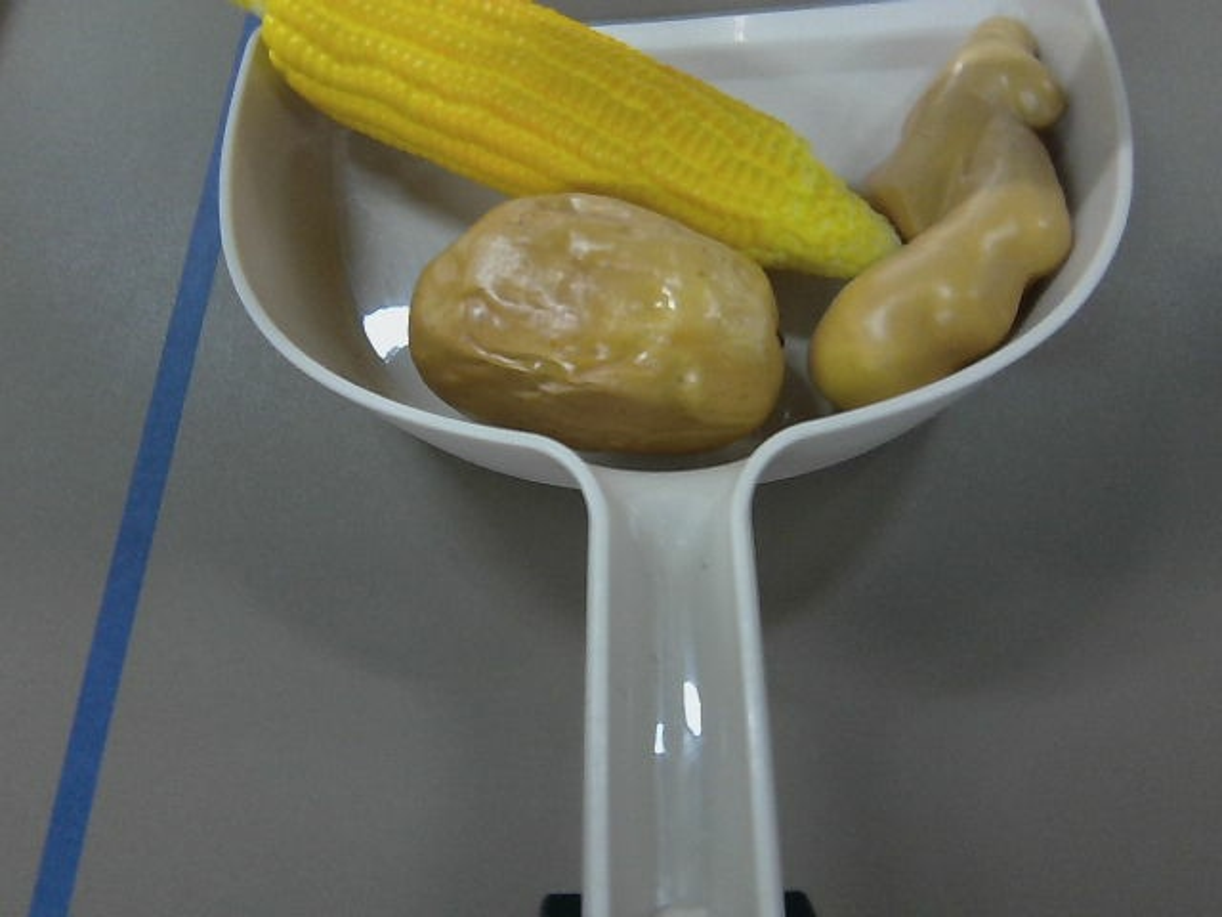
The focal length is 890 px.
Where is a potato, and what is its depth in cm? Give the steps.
Pixel: (587, 323)
Edge pixels: (422, 273), (781, 378)
Size in the image = √((781 − 422)² + (378 − 273)²) = 374 px
Real size ≈ 8.6 cm
Depth = focal length × real size ÷ size in the image = 890 × 8.6 ÷ 374 = 20.5 cm
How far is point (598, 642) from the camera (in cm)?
14.8
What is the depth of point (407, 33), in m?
0.215
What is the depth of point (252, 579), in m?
0.238
